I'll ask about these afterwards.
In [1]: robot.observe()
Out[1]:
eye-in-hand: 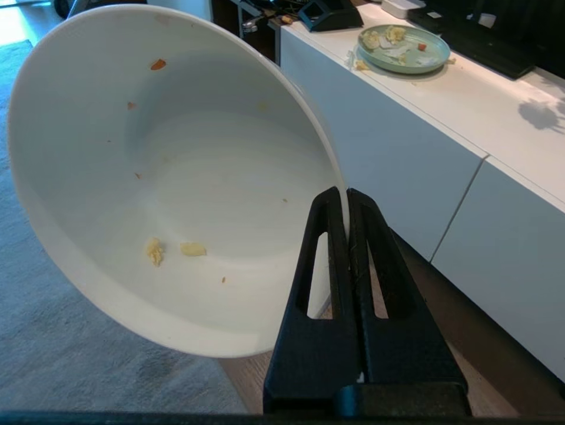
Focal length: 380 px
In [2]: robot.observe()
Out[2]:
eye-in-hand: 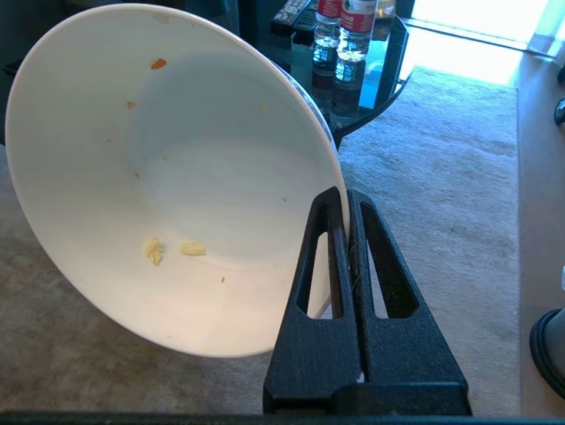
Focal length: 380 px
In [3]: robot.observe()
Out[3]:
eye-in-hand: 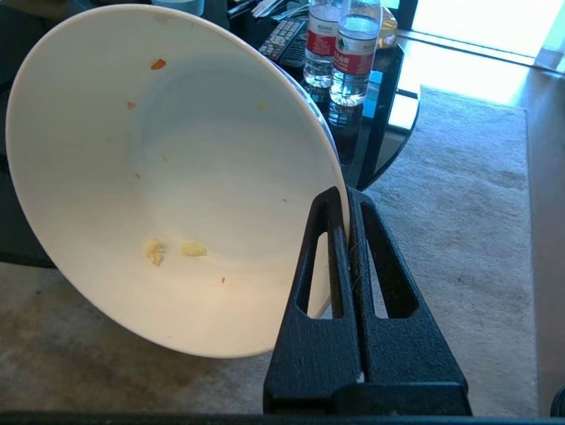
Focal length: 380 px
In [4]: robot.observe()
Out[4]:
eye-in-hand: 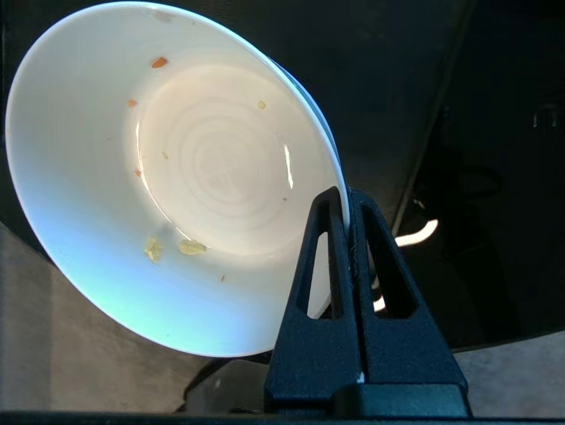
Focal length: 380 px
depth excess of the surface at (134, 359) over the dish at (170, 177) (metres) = 0.96
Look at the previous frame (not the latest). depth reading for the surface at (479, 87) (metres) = 1.57
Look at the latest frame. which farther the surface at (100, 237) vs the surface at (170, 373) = surface at (170, 373)
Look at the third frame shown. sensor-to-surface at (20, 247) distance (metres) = 0.44
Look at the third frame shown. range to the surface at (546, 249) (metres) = 1.00
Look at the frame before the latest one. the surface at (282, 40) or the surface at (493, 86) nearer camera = surface at (282, 40)
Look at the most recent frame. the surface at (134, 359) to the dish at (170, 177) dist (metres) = 1.12
